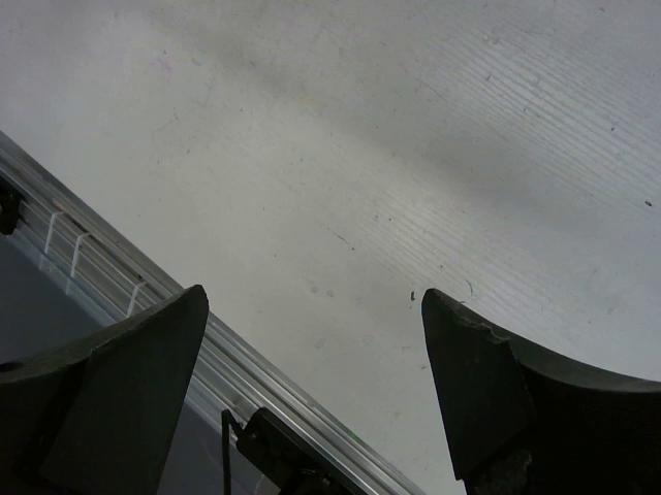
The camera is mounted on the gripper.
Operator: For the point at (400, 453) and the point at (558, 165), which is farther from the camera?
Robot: The point at (400, 453)
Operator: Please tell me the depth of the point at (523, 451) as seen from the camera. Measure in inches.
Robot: 2.9 inches
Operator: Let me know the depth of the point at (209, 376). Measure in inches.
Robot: 17.8 inches
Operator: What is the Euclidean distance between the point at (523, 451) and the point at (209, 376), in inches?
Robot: 16.8 inches
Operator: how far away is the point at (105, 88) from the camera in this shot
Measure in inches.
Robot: 15.9 inches
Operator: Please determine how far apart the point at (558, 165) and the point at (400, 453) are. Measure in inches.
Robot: 10.9 inches
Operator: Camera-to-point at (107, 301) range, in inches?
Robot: 19.5 inches
